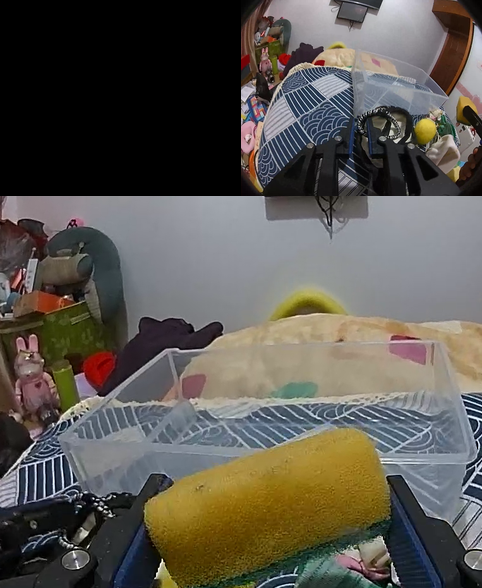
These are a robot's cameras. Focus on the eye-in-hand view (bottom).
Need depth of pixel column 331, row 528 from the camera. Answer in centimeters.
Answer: 9.4 cm.
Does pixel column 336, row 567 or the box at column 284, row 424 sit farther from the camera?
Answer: I think the box at column 284, row 424.
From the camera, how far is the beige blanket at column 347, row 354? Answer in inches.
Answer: The depth is 12.6 in.
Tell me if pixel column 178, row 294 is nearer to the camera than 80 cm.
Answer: no
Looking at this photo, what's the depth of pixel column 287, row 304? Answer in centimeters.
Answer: It's roughly 159.3 cm from the lens.
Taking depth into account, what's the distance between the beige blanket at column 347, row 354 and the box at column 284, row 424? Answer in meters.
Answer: My estimate is 0.085 m.
